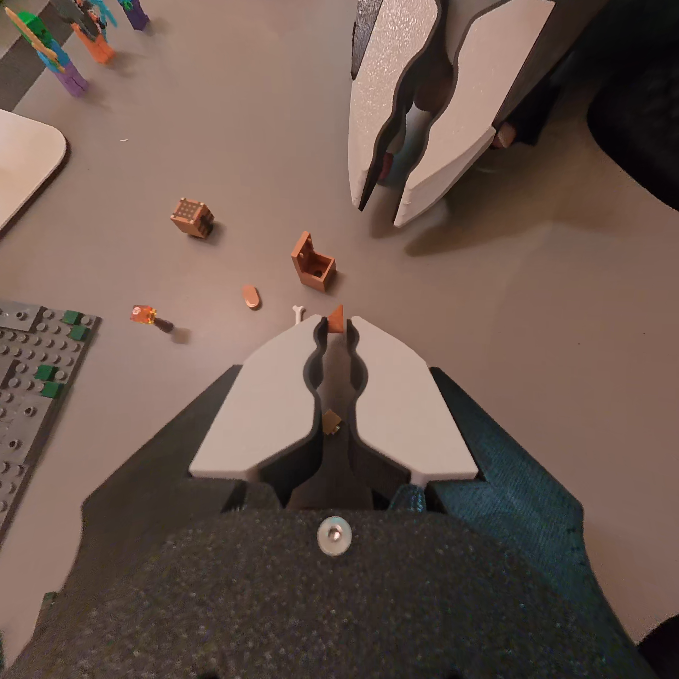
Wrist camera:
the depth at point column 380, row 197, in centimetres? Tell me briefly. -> The distance between the lens and point column 380, row 197 is 18.4 centimetres.
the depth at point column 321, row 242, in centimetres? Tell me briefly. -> The distance between the lens and point column 321, row 242 is 17.7 centimetres.
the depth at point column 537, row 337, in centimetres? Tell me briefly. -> The distance between the lens and point column 537, row 337 is 15.2 centimetres.
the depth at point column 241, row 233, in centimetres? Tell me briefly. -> The distance between the lens and point column 241, row 233 is 18.1 centimetres.
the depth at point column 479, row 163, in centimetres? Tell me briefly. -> The distance between the lens and point column 479, row 163 is 18.8 centimetres.
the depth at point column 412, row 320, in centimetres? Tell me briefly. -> The distance between the lens and point column 412, row 320 is 15.9 centimetres.
